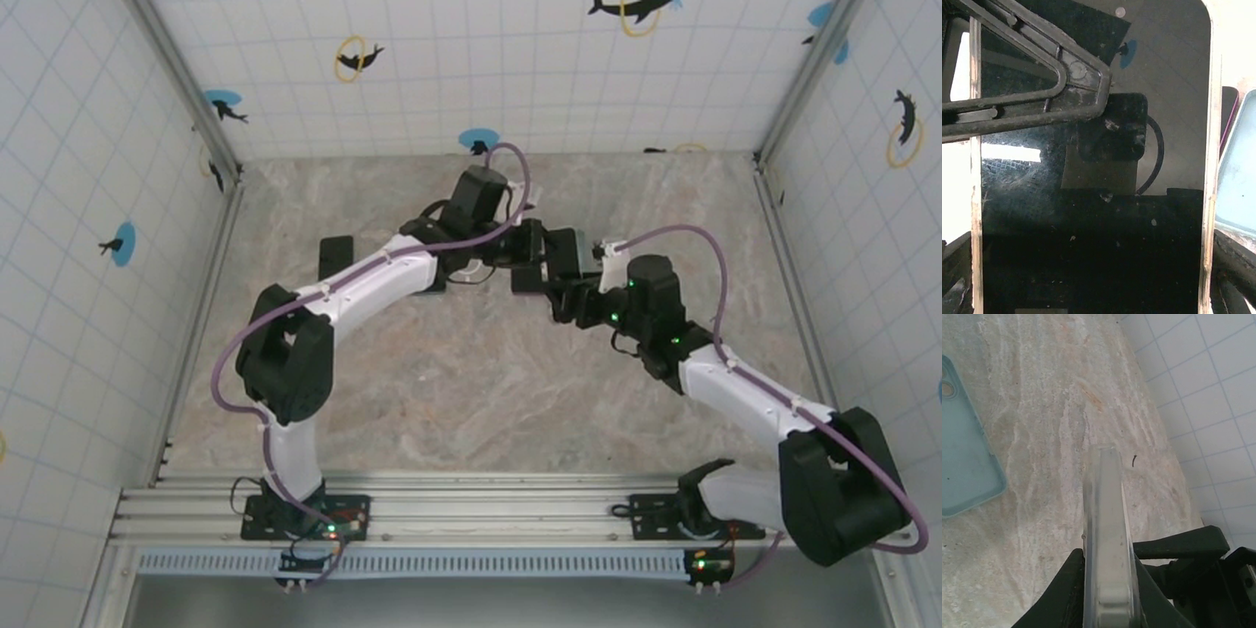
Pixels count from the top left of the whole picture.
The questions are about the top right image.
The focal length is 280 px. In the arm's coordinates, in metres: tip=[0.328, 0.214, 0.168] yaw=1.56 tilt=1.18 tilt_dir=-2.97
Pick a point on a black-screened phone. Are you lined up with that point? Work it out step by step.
Black-screened phone: at (1142, 222)
Spot straight below the gripper: (1092, 245)
Offset right in the image ≈ 0.019 m
Offset up in the image ≈ 0.002 m
Image right, in the arm's axes = (cos(yaw), sin(yaw)) = (cos(1.56), sin(1.56)) = (0.011, 1.000)
Image up, in the arm's axes = (-sin(yaw), cos(yaw)) = (-1.000, 0.011)
Move = offset right * image right + offset up * image up = 0.019 * (0.011, 1.000) + 0.002 * (-1.000, 0.011) = (-0.002, 0.019) m
New position = tip + move = (0.328, 0.214) + (-0.002, 0.019) = (0.326, 0.233) m
Distance to move = sqrt((-0.002)^2 + 0.019^2) = 0.019 m
Lined up (within 0.02 m)? 0.019 < 0.02, so yes
